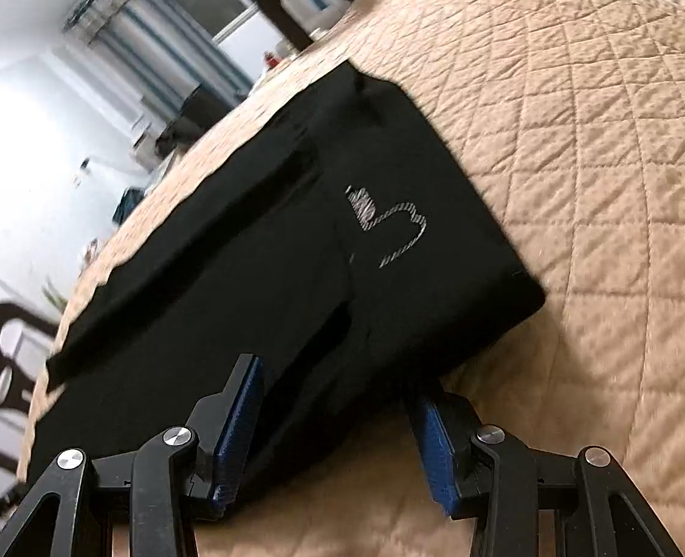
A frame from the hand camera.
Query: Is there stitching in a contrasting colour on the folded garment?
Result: Yes, there is light stitching on it.
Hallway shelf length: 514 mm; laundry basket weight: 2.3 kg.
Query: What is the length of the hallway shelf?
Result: 514 mm
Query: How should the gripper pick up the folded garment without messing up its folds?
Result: Pinch several layers together at the folded edge and lift slowly.
Query: How much farther away does pixel (x=220, y=143) sit than the pants at (x=333, y=239) (millimeters)?
Result: 325
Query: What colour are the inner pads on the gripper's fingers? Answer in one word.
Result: Blue
